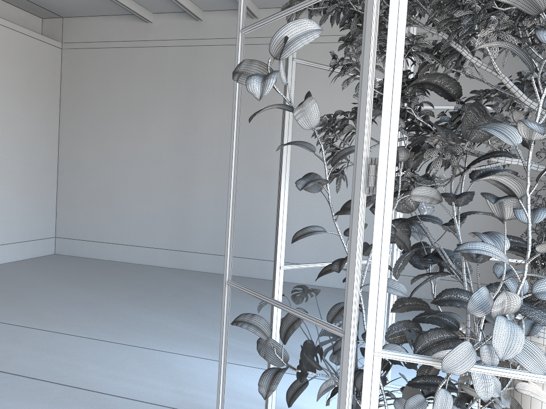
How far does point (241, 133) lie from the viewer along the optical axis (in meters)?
7.68

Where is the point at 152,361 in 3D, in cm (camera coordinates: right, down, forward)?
(-104, 136, 408)

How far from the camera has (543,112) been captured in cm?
205

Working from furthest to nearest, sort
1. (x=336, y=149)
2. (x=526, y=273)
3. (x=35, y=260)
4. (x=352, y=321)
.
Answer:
(x=35, y=260) → (x=336, y=149) → (x=352, y=321) → (x=526, y=273)

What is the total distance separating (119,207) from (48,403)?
5.42 m

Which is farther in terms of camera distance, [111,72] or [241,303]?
[111,72]

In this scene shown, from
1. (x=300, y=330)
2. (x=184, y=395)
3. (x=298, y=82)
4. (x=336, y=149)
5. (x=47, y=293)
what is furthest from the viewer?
(x=298, y=82)

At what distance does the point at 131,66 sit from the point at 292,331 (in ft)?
24.6

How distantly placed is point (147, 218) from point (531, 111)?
6.56 m

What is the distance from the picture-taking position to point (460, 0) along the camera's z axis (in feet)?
5.74

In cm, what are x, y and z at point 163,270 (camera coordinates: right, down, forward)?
(-181, 110, 787)

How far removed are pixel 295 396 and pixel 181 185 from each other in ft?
21.1

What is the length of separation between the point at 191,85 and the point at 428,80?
20.3ft

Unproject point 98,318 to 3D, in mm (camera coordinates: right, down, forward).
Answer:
(-1910, 1245, 5172)

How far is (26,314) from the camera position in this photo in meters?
5.16

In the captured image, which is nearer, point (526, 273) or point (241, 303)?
point (526, 273)

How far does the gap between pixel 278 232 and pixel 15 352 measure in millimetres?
3000

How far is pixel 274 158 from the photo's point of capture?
7542 millimetres

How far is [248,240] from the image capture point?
771 cm

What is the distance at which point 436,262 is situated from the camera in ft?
7.62

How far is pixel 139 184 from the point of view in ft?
27.0

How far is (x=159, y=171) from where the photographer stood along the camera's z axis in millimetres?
8132

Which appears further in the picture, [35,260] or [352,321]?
[35,260]
